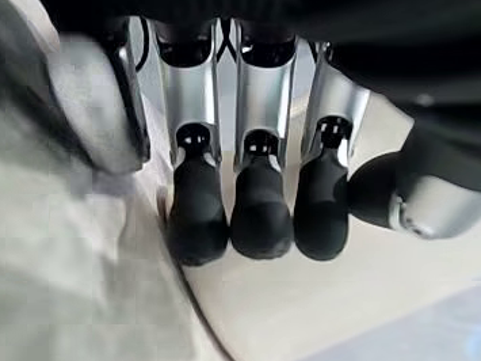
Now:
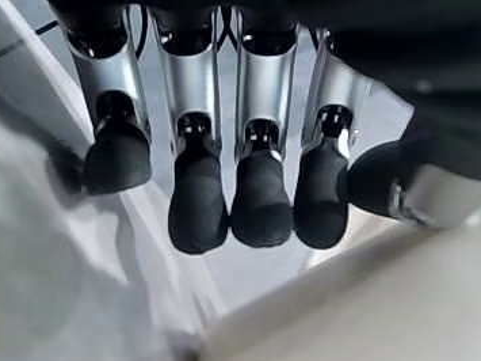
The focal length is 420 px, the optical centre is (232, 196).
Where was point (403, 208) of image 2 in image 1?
on the gripper
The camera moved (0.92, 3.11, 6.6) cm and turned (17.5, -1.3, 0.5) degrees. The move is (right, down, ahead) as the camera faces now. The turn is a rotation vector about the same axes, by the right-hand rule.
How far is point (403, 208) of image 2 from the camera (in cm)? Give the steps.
Match in image 1: it moves with the camera, so can't triangulate
Estimated depth ~ 11.8 cm
